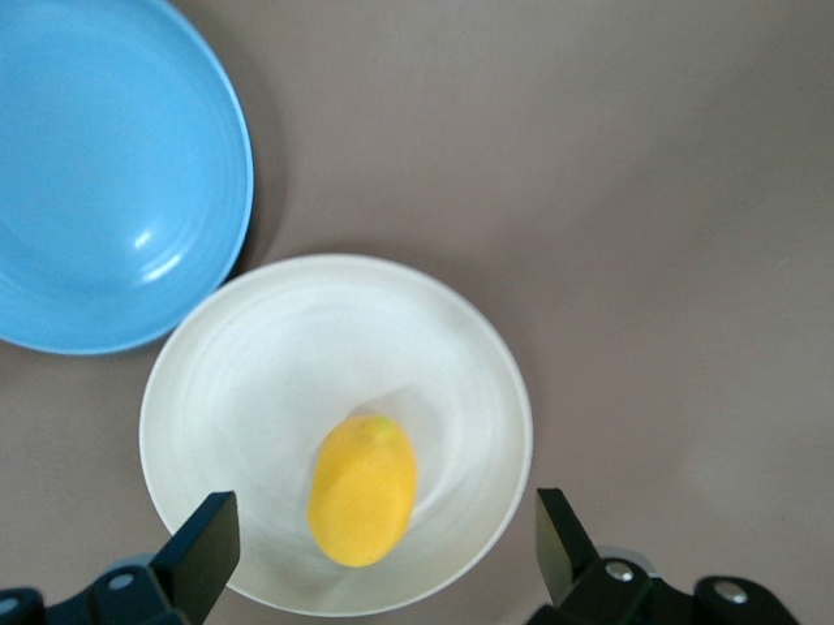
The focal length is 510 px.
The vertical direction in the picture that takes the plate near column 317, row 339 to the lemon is down.
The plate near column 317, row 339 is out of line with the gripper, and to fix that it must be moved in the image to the right.
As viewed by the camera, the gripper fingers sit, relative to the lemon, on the right.
